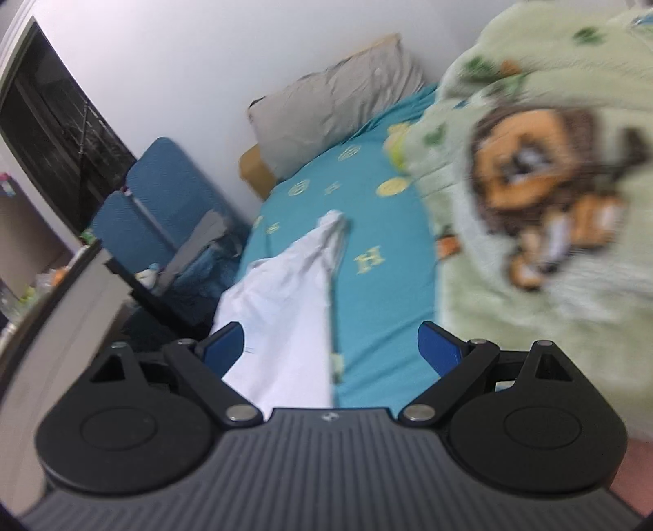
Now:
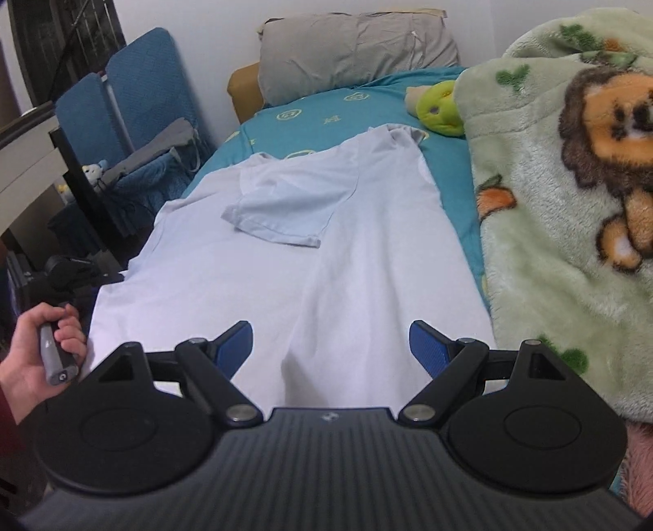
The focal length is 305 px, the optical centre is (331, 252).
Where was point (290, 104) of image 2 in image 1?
[297, 175]
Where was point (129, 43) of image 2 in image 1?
[139, 157]
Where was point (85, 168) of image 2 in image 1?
[139, 275]
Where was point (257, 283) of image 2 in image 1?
[300, 352]
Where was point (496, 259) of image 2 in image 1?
[441, 302]
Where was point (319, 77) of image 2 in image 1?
[313, 142]
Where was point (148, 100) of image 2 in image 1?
[175, 202]
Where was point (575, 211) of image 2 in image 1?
[488, 252]
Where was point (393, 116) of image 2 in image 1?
[381, 168]
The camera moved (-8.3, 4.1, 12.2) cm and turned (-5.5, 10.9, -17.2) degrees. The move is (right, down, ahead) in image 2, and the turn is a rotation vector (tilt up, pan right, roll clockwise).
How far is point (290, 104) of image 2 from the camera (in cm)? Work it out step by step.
In image 1: (297, 175)
Lens distortion: too large to triangulate
Estimated depth ≈ 88.0 cm
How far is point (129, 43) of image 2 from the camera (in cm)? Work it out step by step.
In image 1: (139, 157)
Lens distortion: too large to triangulate
Estimated depth ≈ 86.5 cm
